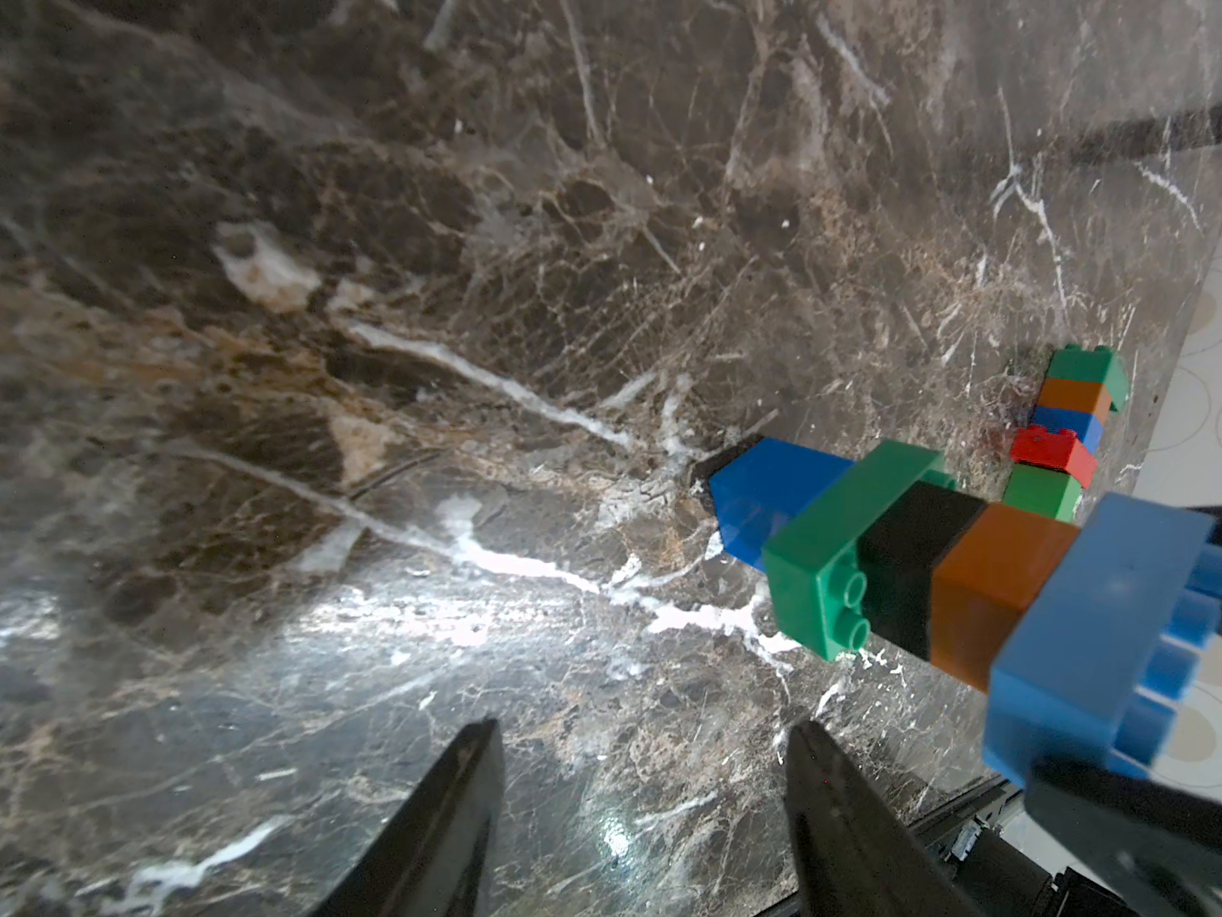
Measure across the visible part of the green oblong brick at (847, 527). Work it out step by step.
Actual size ~ 6.6 cm
Opposite edges: (792, 637), (892, 441)
Size in the image = sqrt((892 - 792)**2 + (637 - 441)**2) = 220 px
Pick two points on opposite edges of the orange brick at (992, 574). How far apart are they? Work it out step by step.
Actual size ~ 4.2 cm
Opposite edges: (939, 667), (1029, 512)
Size in the image = sqrt((1029 - 939)**2 + (667 - 512)**2) = 179 px
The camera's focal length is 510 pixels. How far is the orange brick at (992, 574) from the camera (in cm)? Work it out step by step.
Distance from the camera = focal length * actual size / size in the image = 510 * 4.2 / 179 = 12.0 cm
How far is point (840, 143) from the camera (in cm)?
18.5
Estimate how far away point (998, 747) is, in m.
0.107
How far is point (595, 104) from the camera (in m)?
0.130
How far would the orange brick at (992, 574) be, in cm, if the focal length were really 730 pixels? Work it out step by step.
Distance from the camera = focal length * actual size / size in the image = 730 * 4.2 / 179 = 17.1 cm
